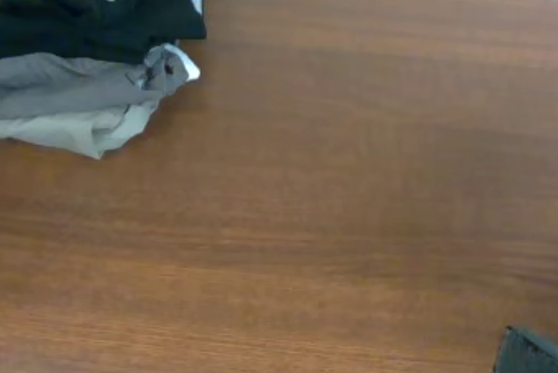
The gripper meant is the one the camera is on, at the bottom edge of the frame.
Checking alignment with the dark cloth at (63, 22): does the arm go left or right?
left
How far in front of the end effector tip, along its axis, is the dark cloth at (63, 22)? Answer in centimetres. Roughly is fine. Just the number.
38
